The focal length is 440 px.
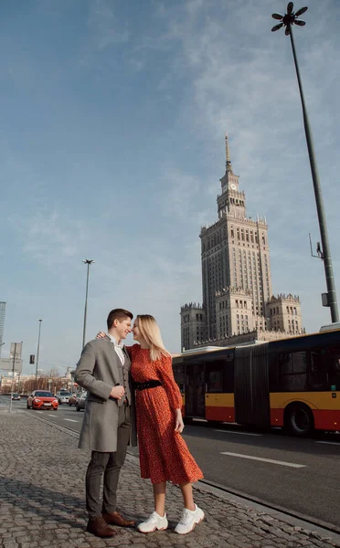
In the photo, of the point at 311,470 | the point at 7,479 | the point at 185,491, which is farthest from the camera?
the point at 311,470

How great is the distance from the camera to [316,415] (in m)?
12.0

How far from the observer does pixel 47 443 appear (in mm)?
10617

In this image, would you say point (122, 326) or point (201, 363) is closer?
point (122, 326)

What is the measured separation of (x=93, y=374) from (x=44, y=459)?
16.1 ft

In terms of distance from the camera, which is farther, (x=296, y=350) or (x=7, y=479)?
(x=296, y=350)

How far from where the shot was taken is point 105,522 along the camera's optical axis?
12.5 feet

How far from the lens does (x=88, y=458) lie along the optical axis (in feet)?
27.2

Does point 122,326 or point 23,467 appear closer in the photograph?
point 122,326

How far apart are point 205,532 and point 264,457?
5343 mm

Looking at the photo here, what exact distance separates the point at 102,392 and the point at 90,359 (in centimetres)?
33

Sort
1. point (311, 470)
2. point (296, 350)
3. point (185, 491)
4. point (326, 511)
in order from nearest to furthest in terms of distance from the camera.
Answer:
point (185, 491) → point (326, 511) → point (311, 470) → point (296, 350)

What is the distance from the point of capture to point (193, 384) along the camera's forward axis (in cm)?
1769

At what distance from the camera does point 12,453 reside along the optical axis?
880 cm

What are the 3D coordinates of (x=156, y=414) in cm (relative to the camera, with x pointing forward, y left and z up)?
(398, 12, -128)

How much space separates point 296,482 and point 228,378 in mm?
9368

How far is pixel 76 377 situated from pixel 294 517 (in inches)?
105

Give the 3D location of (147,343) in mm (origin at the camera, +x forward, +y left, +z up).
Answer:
(4121, 211, -660)

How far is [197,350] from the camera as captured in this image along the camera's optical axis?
18.3 meters

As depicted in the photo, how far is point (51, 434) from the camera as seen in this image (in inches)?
504

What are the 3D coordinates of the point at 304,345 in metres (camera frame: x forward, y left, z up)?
(12.78, -3.95, -2.10)

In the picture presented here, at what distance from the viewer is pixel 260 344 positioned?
48.6 ft

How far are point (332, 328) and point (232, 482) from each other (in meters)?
7.20
